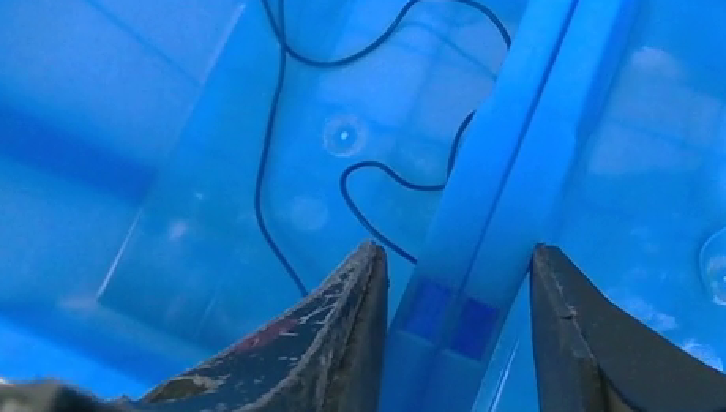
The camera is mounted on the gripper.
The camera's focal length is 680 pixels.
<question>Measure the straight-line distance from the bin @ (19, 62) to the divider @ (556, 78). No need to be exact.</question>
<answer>Around 15 centimeters.</answer>
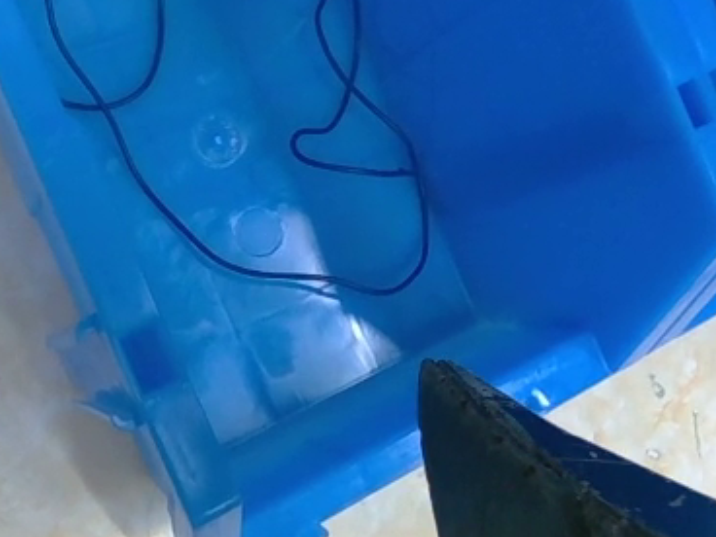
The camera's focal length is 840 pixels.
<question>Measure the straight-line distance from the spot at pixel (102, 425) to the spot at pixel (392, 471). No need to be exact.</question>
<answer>Around 9 centimeters.</answer>
